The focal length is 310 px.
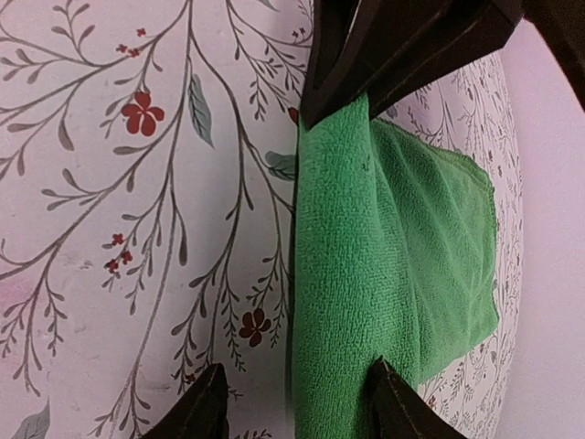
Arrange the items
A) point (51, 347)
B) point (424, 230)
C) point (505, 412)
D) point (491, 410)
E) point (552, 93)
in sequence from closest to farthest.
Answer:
point (51, 347) → point (424, 230) → point (491, 410) → point (505, 412) → point (552, 93)

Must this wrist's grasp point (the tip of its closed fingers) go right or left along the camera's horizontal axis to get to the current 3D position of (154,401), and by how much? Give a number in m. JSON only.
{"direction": "left", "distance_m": 0.050}

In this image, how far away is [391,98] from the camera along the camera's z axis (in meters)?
0.101

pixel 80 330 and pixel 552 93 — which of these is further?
pixel 552 93

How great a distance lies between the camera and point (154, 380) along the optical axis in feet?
0.293

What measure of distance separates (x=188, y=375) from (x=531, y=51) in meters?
0.697

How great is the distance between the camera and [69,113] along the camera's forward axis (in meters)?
0.078

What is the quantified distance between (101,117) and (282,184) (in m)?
0.074

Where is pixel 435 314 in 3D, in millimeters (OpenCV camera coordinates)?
(79, 54, 157)

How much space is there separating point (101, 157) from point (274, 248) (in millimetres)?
73

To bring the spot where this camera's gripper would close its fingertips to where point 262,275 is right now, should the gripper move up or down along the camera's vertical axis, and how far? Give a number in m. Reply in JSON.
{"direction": "up", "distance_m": 0.030}

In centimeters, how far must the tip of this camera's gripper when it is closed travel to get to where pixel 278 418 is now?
4.4

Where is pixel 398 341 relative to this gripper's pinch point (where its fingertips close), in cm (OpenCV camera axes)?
(3.5, -1.0, 0.4)

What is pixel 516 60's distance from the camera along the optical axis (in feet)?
1.455

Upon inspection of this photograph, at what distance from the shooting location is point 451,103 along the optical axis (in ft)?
0.805

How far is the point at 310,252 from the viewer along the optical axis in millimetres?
100

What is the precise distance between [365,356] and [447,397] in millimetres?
204

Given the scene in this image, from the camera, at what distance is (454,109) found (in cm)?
24.9

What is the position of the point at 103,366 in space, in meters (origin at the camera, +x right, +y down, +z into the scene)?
(-0.061, 0.048, 0.080)

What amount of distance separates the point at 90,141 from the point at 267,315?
91 mm

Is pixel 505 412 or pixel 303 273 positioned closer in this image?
pixel 303 273

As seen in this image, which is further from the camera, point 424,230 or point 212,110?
point 424,230

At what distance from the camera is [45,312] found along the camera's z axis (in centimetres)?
7.1

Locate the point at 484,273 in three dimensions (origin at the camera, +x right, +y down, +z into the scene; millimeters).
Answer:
(154, 45, 216)

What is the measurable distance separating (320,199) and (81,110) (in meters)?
0.085

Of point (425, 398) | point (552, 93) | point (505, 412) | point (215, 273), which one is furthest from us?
point (552, 93)

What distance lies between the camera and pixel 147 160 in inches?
3.72
